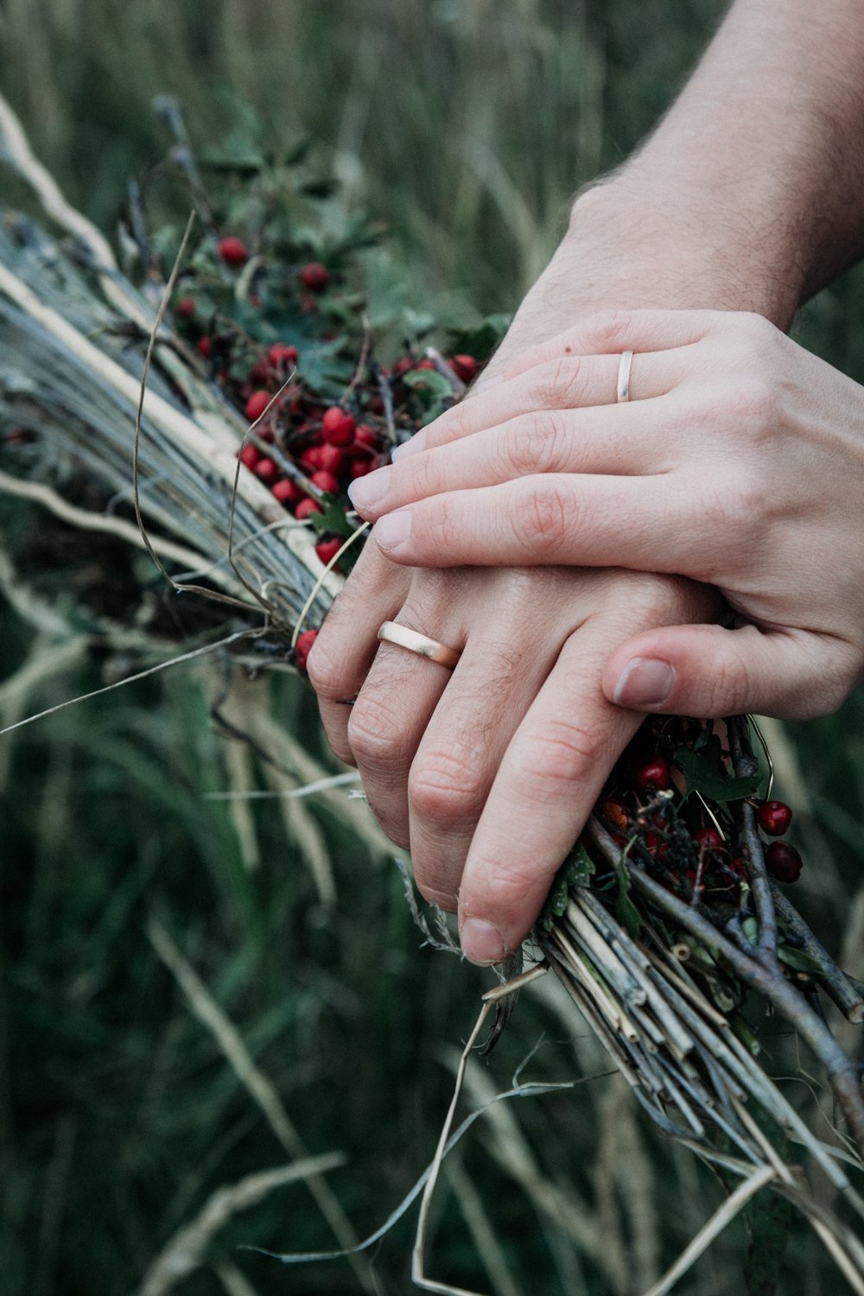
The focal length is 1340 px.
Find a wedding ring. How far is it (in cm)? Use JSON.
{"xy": [419, 643], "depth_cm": 32.3}
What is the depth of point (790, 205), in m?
0.369
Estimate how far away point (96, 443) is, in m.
0.441
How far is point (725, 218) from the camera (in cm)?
35.9
